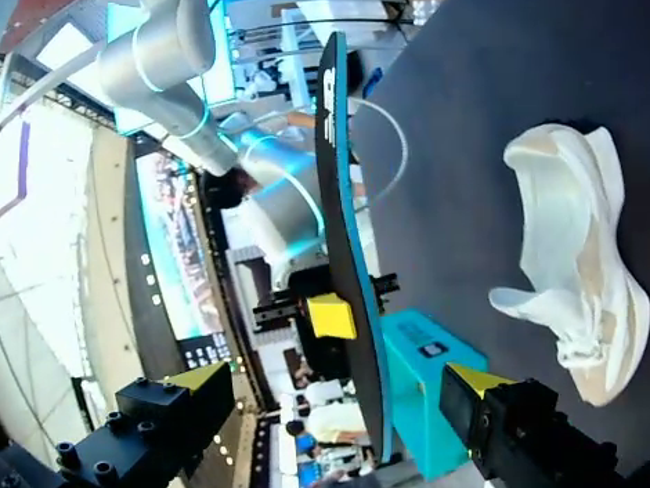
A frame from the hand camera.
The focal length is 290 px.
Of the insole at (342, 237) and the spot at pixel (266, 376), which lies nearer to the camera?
The insole at (342, 237)
